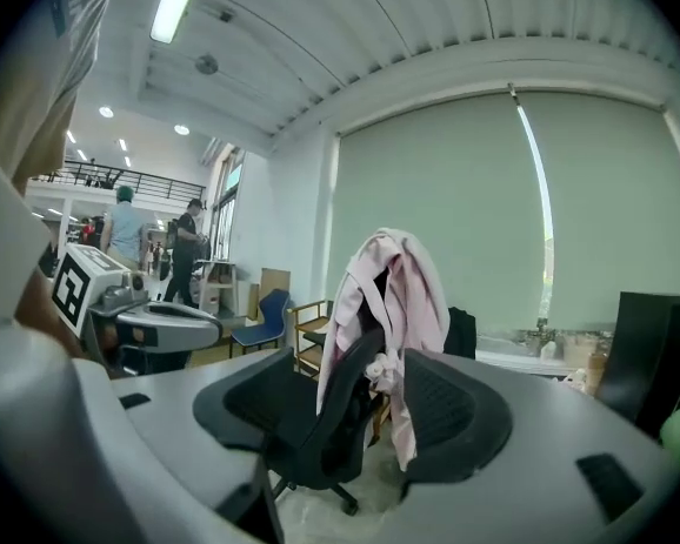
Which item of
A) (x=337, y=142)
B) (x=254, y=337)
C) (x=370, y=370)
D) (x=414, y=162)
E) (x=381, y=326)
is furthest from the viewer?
(x=337, y=142)

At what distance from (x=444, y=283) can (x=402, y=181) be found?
882mm

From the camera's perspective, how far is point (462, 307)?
1064 millimetres

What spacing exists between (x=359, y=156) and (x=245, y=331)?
6.781ft

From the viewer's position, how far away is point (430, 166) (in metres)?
1.17

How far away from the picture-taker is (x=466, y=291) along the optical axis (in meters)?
1.05

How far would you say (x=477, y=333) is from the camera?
39.80 inches

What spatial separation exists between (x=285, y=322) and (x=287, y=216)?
116.4 centimetres

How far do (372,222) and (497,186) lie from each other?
3.317ft

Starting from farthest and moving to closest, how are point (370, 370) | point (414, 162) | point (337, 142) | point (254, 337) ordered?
point (337, 142) → point (254, 337) → point (414, 162) → point (370, 370)

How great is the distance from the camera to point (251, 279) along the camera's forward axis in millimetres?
2518

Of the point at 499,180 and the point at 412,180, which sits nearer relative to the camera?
the point at 499,180

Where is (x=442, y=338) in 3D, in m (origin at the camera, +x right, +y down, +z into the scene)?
(0.234, 0.157, 0.363)

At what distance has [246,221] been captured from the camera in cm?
272.2

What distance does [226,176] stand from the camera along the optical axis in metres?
5.09

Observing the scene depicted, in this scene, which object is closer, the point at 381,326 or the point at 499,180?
the point at 381,326

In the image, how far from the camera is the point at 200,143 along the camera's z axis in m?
4.84

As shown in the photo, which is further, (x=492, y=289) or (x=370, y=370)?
(x=492, y=289)

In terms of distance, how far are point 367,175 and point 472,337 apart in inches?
62.03

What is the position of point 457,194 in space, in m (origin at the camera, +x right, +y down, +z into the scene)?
(0.842, -0.551, 1.066)

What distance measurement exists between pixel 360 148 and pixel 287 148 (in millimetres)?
1131

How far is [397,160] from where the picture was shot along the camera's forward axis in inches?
52.80

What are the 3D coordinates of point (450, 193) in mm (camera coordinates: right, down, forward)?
(804, -569, 1098)
